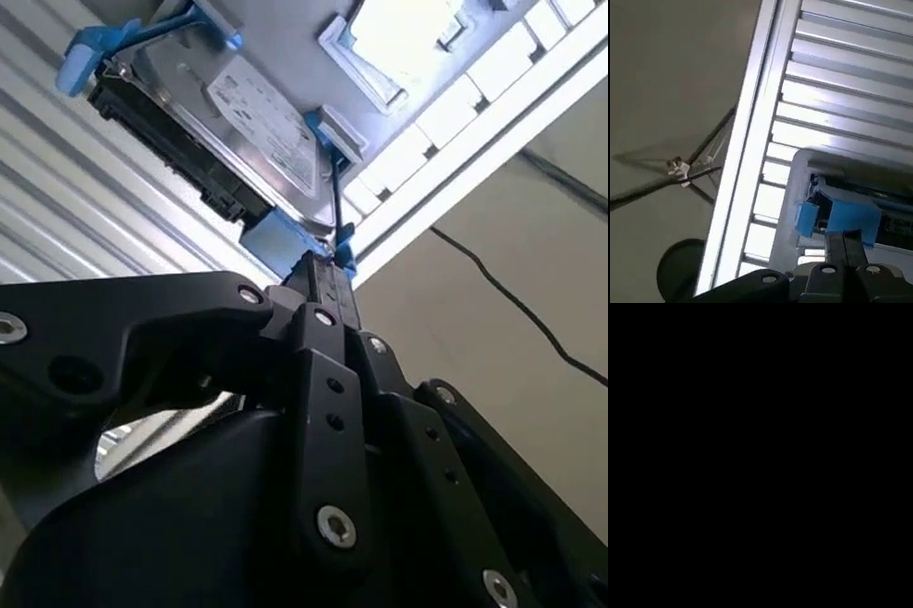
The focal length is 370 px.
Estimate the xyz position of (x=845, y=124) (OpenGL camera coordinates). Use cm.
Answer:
(8.1, 2.6, -34.4)

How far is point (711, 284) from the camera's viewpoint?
14.45 inches

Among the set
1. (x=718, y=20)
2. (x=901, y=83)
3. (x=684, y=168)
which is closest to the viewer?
(x=901, y=83)

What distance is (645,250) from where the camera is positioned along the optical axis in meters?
1.21

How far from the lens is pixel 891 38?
33.4 centimetres

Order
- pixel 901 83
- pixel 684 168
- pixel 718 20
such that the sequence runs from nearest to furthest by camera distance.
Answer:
pixel 901 83, pixel 684 168, pixel 718 20

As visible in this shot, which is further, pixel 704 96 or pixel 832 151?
pixel 704 96

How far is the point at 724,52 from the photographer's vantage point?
1151 mm

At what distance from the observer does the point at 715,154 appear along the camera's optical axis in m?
1.14

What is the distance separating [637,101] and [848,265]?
117.4 centimetres

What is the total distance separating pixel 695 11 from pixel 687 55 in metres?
0.14

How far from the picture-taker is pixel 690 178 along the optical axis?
1.14 m

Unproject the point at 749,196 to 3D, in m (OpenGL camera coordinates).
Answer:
(-0.010, -0.043, -0.361)

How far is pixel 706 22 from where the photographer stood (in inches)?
45.62

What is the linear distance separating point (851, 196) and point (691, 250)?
39.03 inches

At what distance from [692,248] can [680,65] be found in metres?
0.56

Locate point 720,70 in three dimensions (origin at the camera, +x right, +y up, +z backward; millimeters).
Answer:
(-126, 252, -1155)

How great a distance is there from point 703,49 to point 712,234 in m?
0.90

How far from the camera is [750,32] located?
1138mm

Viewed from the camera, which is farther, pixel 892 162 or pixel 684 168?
pixel 684 168

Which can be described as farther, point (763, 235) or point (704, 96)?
point (704, 96)

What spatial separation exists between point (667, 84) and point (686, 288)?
2.040ft

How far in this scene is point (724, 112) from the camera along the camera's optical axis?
115.6cm
